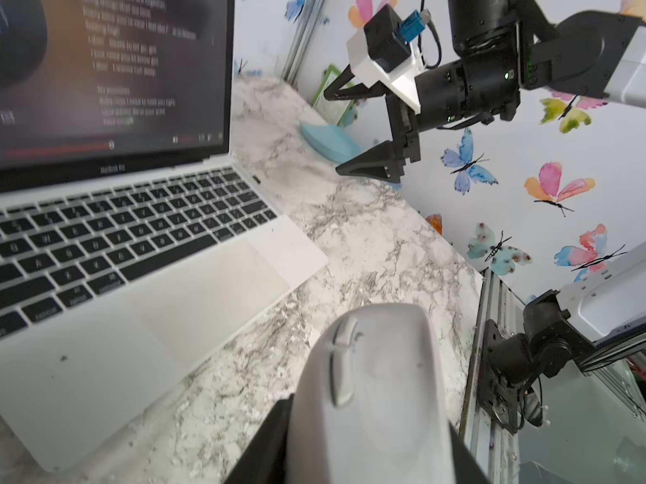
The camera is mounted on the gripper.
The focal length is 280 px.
- What side-to-side motion aligns the claw with the laptop at <122, 246>?
A: 22 cm to the left
B: 22 cm to the right
- A
